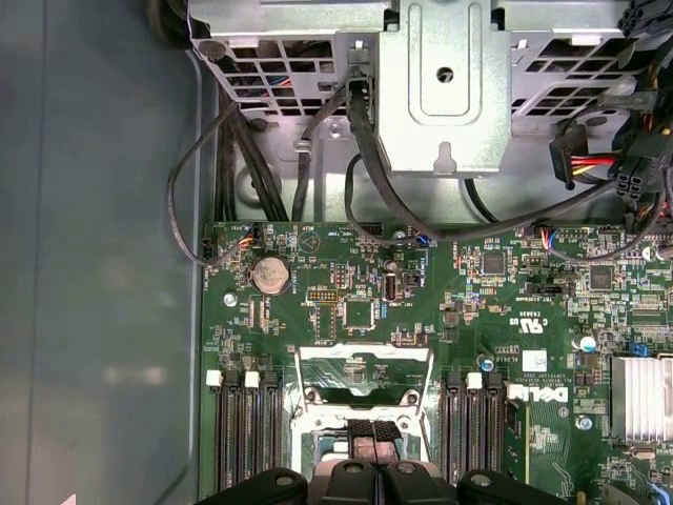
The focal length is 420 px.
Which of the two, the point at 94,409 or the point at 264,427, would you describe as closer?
the point at 94,409

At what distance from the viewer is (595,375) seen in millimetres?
224

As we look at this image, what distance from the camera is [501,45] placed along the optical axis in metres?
0.151

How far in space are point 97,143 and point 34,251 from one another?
0.152 feet

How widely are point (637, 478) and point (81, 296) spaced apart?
282mm

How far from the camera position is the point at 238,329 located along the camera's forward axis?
234 millimetres

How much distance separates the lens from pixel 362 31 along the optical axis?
155mm

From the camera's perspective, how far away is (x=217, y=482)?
0.752 ft

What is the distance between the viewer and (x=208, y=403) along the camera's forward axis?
0.761 feet

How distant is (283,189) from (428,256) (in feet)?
0.311

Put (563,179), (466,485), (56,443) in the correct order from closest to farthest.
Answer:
(466,485), (56,443), (563,179)

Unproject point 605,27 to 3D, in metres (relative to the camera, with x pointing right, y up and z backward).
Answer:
(0.100, 0.085, -0.152)

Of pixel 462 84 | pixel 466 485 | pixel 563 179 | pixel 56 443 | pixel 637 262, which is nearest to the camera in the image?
pixel 466 485

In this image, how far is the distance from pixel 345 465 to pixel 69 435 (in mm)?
90

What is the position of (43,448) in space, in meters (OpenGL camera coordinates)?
(-0.085, -0.055, -0.120)

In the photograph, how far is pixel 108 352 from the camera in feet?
0.499

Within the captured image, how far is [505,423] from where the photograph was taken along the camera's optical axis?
218 millimetres

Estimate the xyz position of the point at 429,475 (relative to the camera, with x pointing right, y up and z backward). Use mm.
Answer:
(24, -55, -104)

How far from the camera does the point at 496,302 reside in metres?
0.228

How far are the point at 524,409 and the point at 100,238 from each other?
197mm

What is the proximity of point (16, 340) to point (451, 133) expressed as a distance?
0.489ft
